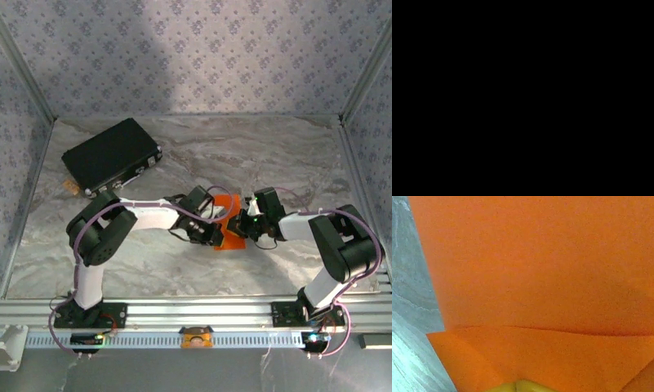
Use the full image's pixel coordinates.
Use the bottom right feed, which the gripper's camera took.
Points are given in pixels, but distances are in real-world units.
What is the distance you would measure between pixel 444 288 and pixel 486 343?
0.104 feet

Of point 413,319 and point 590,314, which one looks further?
point 413,319

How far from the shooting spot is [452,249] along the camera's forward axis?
0.10 m

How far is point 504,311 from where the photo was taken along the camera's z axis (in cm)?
8.9

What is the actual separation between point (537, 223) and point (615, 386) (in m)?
0.04

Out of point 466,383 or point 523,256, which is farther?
point 466,383

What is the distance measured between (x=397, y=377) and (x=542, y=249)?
210mm

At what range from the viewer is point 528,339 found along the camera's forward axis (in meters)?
0.08

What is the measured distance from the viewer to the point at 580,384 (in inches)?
2.88

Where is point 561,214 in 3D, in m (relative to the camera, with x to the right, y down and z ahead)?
(0.009, -0.018, 0.062)

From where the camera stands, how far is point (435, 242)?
111mm

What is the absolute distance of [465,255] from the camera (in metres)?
0.10

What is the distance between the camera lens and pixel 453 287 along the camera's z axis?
0.11 metres

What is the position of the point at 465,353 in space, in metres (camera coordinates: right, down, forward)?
(-0.024, 0.025, 0.115)

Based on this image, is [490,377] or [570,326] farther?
[490,377]

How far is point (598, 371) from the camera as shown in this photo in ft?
0.22

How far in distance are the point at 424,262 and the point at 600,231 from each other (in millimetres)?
91
